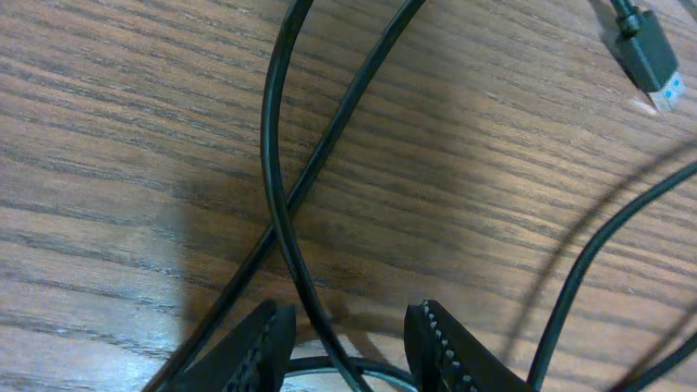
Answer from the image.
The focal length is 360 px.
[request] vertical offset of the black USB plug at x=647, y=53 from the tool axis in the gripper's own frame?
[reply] Move 6.2 centimetres up.
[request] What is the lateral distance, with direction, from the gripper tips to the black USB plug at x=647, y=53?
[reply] Close to 11.4 centimetres right.
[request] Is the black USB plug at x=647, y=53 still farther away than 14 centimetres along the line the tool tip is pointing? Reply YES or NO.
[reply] NO
